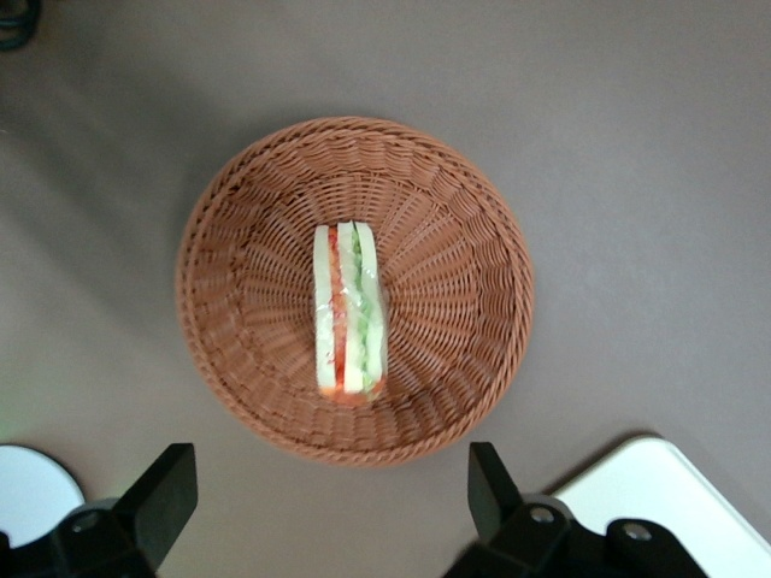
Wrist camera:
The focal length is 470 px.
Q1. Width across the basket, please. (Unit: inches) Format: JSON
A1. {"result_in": 11.4}

